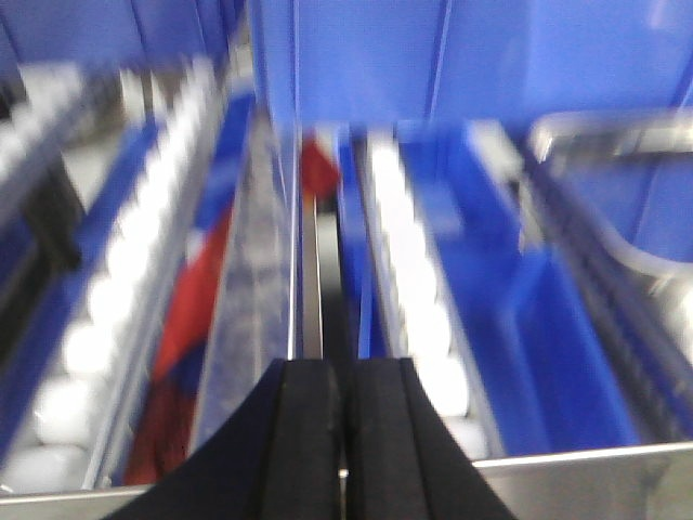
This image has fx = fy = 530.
Measured from the camera, pixel column 502, row 88 is forty-one centimetres away.
Given pixel column 680, row 92 and pixel column 556, row 365, the farther one from the lens is pixel column 556, row 365.
The camera is separated from pixel column 317, row 426 by nine centimetres.
The vector from pixel column 502, row 88 to pixel column 680, row 92 has a length of fourteen centimetres.
The nearer to the camera, of pixel column 457, row 99 and pixel column 481, row 493, is pixel column 481, row 493.
The distance from the camera to pixel column 181, row 467 is seven centimetres.
distance from pixel column 457, row 99 to pixel column 181, row 467 is roughly thirty-eight centimetres
Measured in 3D, the distance from pixel column 556, row 365 to pixel column 317, row 426 is eighty-three centimetres.
